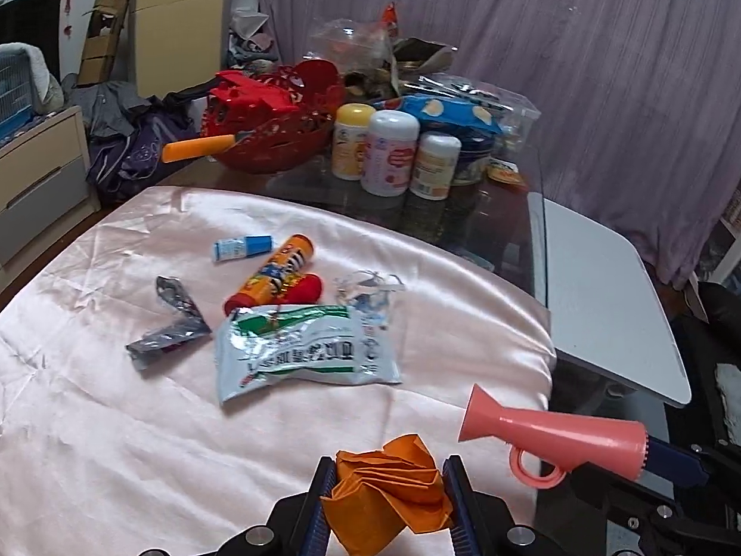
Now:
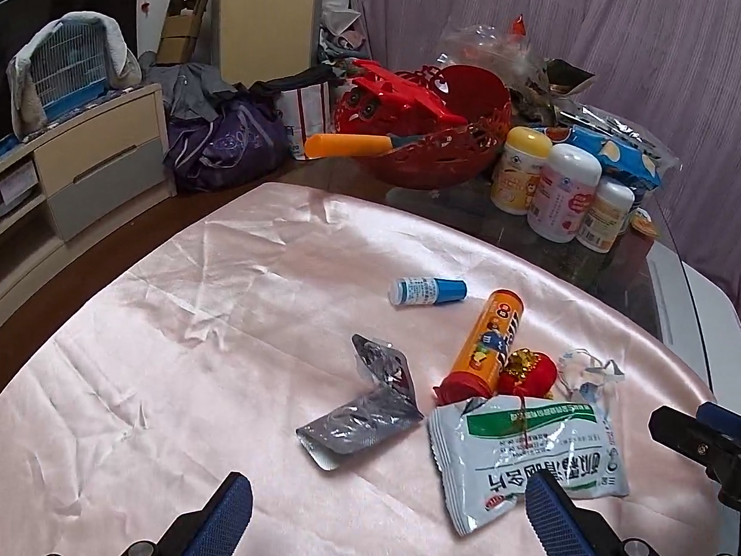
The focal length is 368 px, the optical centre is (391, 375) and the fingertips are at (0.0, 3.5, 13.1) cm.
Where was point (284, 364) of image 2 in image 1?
[132, 313]
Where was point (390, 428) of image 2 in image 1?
[183, 338]
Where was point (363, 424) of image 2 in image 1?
[166, 337]
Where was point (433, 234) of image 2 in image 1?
[257, 205]
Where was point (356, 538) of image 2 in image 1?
[158, 417]
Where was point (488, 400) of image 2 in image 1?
[250, 309]
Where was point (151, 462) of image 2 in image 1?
[46, 389]
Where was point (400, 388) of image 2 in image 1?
[193, 311]
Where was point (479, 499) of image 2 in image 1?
[237, 379]
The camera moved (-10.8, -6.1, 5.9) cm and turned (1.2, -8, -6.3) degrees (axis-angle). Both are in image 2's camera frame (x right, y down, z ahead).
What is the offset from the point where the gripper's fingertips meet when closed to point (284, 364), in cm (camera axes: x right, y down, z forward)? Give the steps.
Match in image 1: (132, 313)
Lens distortion: too large to triangulate
Estimated depth ≈ 21.8 cm
Right of the camera ≈ -6.6 cm
Down from the camera ≈ -0.7 cm
Offset = (right, down, depth) - fingertips = (-6.6, -0.7, 21.8) - (0.0, 3.5, 13.1) = (-6.6, -4.2, 8.7) cm
Would the fingertips close on that exact spot? no
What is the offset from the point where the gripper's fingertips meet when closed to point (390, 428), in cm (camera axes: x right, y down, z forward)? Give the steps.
Match in image 1: (183, 338)
Lens distortion: too large to triangulate
Estimated depth ≈ 18.7 cm
Right of the camera = (x - centre x) · depth / focal length = (390 - 391) · 18.7 / 368 = -0.1 cm
Down from the camera = (y - centre y) · depth / focal length = (428 - 375) · 18.7 / 368 = 2.7 cm
Offset = (right, down, depth) - fingertips = (-0.1, 2.7, 18.7) - (0.0, 3.5, 13.1) = (-0.1, -0.8, 5.6) cm
Would the fingertips close on that exact spot? no
